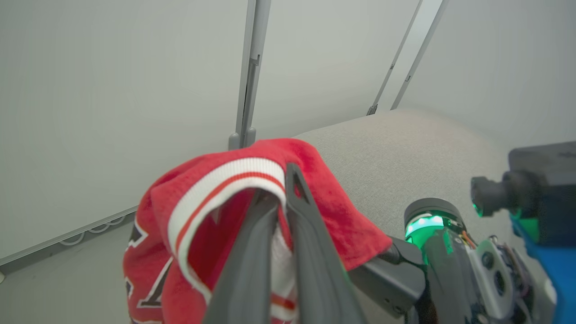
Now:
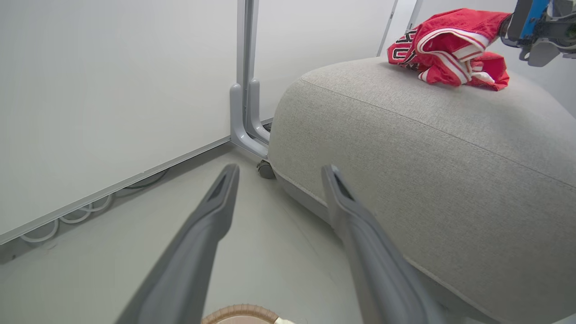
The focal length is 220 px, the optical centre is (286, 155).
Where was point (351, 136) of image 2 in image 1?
hidden
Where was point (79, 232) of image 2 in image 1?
[99, 241]
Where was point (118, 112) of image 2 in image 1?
[139, 159]
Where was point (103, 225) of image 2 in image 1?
[117, 237]
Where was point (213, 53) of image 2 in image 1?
[217, 114]
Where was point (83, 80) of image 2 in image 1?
[118, 140]
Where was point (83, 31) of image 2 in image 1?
[122, 110]
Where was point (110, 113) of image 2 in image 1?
[134, 159]
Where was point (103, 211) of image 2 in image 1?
[118, 225]
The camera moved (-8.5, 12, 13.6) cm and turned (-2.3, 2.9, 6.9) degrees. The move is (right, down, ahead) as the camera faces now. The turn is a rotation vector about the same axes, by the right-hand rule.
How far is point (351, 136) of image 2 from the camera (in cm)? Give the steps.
Match in image 1: hidden, so can't triangulate
Estimated depth ≈ 36.3 cm
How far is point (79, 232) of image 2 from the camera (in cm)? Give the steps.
Match in image 1: (99, 241)
Lens distortion: too large to triangulate
Estimated depth ≈ 46.0 cm
